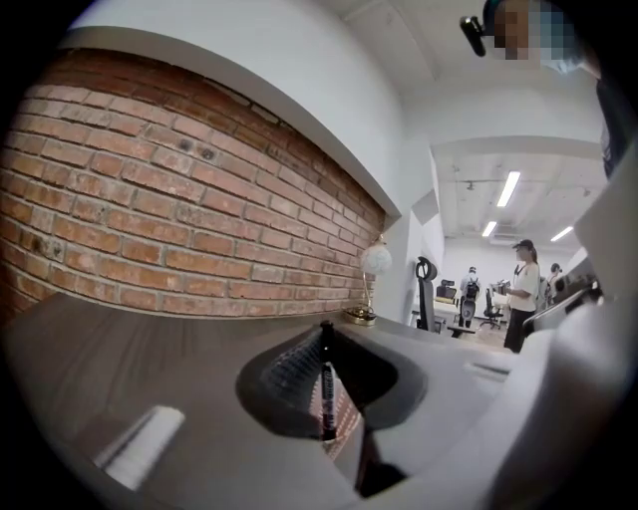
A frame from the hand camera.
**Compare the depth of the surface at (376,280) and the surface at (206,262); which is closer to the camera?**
the surface at (206,262)

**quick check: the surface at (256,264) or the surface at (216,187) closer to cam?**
the surface at (216,187)

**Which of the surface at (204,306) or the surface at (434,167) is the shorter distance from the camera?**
the surface at (204,306)

